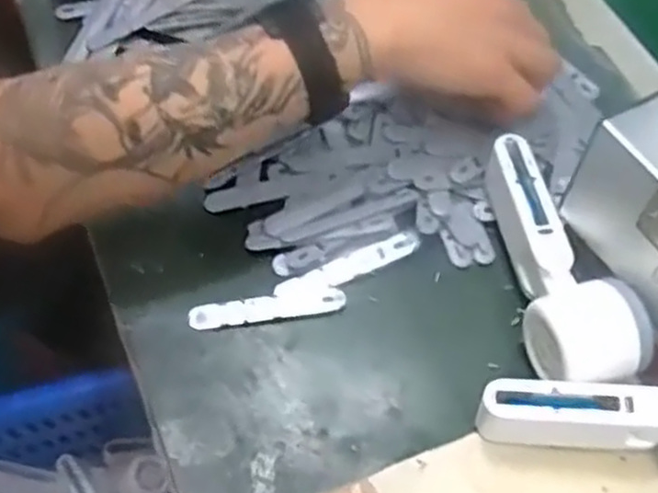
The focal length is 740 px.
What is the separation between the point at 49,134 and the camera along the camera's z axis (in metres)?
0.377

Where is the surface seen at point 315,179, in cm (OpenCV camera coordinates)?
(-0.8, -4.2, 48.9)

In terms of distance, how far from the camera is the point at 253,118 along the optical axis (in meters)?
0.412

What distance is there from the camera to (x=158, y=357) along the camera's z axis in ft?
1.418

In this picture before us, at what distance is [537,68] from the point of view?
481 mm

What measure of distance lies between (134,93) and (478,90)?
200mm

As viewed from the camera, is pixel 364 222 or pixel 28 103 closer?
pixel 28 103

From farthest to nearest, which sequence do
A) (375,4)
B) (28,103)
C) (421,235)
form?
(421,235), (375,4), (28,103)

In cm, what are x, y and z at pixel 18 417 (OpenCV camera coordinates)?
(-30.3, 16.8, 72.8)

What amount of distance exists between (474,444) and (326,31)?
0.244 meters

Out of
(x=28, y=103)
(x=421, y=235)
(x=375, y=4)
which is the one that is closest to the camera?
(x=28, y=103)

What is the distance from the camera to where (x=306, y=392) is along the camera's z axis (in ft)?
1.399

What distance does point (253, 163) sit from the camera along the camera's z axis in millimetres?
498

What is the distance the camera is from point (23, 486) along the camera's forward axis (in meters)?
0.835

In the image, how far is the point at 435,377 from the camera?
43.2 centimetres

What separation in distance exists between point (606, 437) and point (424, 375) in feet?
0.352

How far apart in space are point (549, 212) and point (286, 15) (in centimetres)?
18.8

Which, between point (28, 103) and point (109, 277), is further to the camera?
point (109, 277)

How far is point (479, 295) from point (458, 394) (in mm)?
70

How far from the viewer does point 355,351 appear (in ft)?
1.445

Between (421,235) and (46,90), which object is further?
(421,235)

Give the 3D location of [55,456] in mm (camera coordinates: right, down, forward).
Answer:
(-312, 242, 844)

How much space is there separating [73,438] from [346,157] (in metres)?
0.516
